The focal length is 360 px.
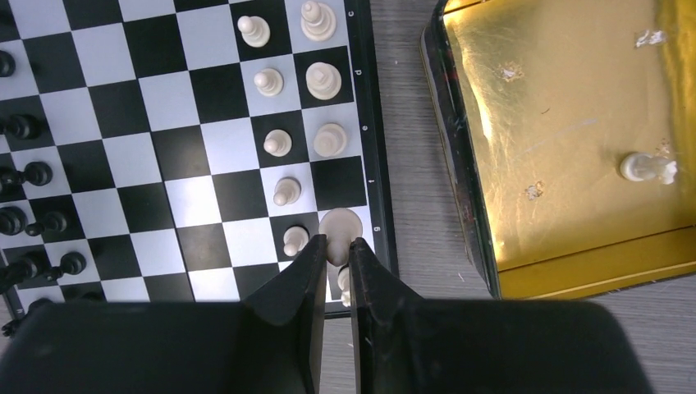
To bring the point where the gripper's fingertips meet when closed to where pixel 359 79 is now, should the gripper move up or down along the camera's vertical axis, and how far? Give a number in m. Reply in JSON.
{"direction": "up", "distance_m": 0.089}

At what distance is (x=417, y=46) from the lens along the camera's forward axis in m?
0.214

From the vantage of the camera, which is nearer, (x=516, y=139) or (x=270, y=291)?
(x=270, y=291)

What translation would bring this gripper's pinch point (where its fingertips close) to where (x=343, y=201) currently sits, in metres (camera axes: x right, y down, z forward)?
(0.003, -0.018, 0.073)

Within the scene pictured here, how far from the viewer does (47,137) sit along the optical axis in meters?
0.222

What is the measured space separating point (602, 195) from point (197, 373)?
26.6 cm

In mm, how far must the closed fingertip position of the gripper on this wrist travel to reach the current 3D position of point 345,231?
8

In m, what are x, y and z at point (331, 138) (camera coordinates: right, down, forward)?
(-0.007, -0.037, 0.209)

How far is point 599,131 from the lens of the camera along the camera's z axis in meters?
0.217

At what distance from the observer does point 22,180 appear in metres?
0.212

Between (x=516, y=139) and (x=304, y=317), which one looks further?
(x=516, y=139)

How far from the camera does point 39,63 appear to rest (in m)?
0.211

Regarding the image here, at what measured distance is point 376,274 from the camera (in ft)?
0.326

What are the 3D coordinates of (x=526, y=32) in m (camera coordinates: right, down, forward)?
(0.107, -0.099, 0.206)

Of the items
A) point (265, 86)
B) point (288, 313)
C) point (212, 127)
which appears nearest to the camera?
point (288, 313)

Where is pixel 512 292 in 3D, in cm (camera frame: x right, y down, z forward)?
(10.2, 5.5, 21.4)

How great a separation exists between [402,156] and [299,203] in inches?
2.89

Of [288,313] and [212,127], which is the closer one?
[288,313]

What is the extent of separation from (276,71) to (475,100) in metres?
0.121

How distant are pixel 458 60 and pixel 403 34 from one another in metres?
0.037

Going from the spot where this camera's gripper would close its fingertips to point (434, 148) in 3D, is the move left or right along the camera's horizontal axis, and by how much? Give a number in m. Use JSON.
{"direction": "right", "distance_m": 0.062}

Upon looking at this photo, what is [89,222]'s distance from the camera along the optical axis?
23.4 centimetres

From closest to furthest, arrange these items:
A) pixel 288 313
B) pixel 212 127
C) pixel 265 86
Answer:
pixel 288 313, pixel 265 86, pixel 212 127

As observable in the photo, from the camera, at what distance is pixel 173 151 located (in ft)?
0.723

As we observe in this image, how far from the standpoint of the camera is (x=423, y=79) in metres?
0.219

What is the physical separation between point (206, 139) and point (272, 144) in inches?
1.94

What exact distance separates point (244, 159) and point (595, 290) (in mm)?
214
